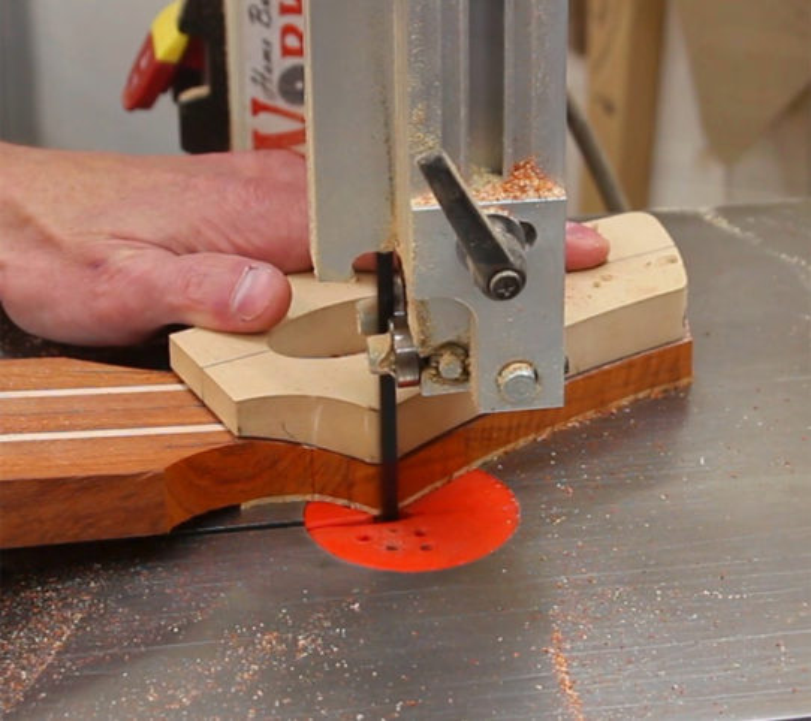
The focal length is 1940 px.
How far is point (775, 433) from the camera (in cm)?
64.8
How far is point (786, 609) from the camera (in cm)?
55.3
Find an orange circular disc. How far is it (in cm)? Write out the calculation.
Position in the image: (421, 527)
Edge pixels: (316, 542), (518, 513)
Apparent span = √((518 − 316)² + (542 − 513)²) = 204 px
Physical span ≈ 6.3 cm
Depth = focal length × physical span / apparent span = 1940 × 6.3 / 204 = 59.9 cm
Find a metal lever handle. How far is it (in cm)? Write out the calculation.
Position in the image: (481, 231)
Edge pixels: (427, 153), (519, 292)
Apparent span = √((519 − 427)² + (292 − 153)²) = 167 px
Physical span ≈ 4.3 cm
Depth = focal length × physical span / apparent span = 1940 × 4.3 / 167 = 50.0 cm
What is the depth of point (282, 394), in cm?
60.0
